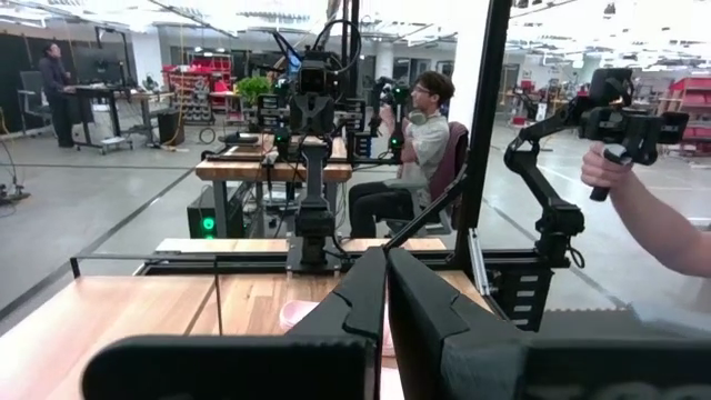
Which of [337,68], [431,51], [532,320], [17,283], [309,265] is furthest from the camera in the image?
[431,51]

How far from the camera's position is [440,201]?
81.3 centimetres

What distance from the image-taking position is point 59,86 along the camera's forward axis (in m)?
4.77

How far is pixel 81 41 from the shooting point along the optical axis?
489.2cm

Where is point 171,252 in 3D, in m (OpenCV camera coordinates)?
(-0.447, 0.119, 0.857)

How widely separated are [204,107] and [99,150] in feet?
5.86

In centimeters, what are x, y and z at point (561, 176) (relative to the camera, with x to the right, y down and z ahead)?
(265.9, -35.5, 467.2)

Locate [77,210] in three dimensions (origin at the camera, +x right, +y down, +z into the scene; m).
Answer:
(-2.581, 0.067, 3.272)

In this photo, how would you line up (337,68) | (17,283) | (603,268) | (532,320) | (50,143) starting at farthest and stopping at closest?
(50,143)
(603,268)
(17,283)
(532,320)
(337,68)

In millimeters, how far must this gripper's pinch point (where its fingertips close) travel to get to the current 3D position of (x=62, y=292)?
562

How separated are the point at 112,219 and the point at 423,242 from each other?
3.15 metres

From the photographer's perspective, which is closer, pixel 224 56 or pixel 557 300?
pixel 557 300

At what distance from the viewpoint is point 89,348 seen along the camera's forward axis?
1.275 feet

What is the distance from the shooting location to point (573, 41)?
4576 mm

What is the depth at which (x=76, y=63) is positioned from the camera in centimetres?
480.1

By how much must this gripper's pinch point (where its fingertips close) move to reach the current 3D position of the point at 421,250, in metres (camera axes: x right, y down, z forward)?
(0.155, 0.104, 0.829)

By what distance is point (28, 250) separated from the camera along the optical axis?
8.339 feet

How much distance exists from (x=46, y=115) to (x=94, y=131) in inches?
24.40

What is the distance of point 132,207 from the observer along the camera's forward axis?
3385 millimetres

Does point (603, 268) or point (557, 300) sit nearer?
point (557, 300)

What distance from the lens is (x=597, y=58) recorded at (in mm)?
4607

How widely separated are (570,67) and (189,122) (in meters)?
5.36

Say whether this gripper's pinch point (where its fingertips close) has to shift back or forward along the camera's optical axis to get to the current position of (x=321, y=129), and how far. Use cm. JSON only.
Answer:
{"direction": "forward", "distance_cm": 53.7}

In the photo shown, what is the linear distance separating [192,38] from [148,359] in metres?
5.83

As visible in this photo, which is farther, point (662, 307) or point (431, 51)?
point (431, 51)

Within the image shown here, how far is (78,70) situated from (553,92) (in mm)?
6410

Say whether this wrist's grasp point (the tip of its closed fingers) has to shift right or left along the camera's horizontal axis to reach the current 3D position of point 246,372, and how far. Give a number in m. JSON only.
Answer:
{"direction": "left", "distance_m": 0.021}
